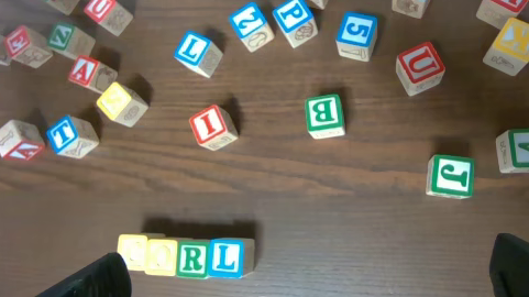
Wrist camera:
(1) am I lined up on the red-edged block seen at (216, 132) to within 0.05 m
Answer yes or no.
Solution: no
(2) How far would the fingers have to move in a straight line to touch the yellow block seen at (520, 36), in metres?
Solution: about 0.287 m
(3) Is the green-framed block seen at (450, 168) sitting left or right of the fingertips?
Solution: right
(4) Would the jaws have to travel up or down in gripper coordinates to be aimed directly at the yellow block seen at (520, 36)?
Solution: up
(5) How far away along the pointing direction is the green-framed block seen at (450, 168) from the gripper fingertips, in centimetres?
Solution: about 17.2 cm
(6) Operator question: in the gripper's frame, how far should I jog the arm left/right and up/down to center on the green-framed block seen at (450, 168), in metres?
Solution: 0.116 m to the right, 0.059 m down
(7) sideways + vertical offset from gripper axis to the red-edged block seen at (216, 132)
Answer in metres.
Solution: 0.076 m to the left, 0.052 m down
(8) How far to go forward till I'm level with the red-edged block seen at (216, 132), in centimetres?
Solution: about 22.6 cm
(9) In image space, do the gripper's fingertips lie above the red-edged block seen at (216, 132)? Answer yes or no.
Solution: no
